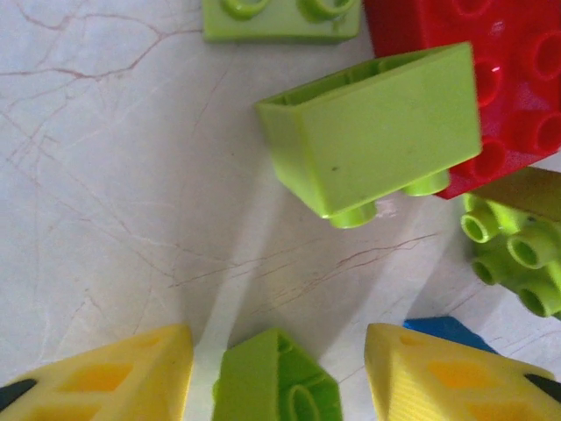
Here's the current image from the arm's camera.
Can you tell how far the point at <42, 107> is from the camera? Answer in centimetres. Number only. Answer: 6.9
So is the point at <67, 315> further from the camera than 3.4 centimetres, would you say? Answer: Yes.
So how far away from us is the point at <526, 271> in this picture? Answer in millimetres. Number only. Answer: 91
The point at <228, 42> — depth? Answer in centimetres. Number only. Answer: 7.1
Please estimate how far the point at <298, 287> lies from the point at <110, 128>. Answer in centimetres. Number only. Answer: 6.2
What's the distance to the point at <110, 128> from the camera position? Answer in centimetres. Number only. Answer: 7.3
